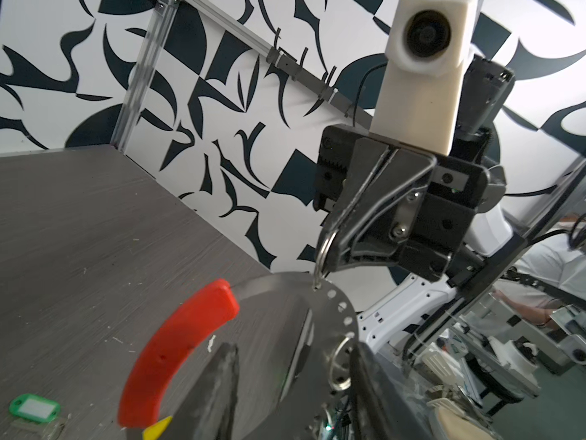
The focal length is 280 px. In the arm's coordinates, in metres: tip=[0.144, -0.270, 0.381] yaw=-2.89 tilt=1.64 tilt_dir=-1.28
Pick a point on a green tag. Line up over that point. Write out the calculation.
Green tag: pixel (30, 407)
Spot straight below the gripper: below the image
Gap right in the image ≈ -0.133 m
Gap up in the image ≈ 0.151 m
Image right, in the arm's axes = (cos(yaw), sin(yaw)) = (cos(-2.89), sin(-2.89)) = (-0.969, -0.249)
Image up, in the arm's axes = (-sin(yaw), cos(yaw)) = (0.249, -0.969)
Move = gap right · image right + gap up · image up = -0.133 · (-0.969, -0.249) + 0.151 · (0.249, -0.969) = (0.166, -0.113) m
Target = tip + move = (0.144, -0.270) + (0.166, -0.113) = (0.310, -0.383) m
Distance to move = √(0.166² + (-0.113)²) = 0.201 m
Already lined up (within 0.02 m)? 0.201 ≥ 0.02, so no
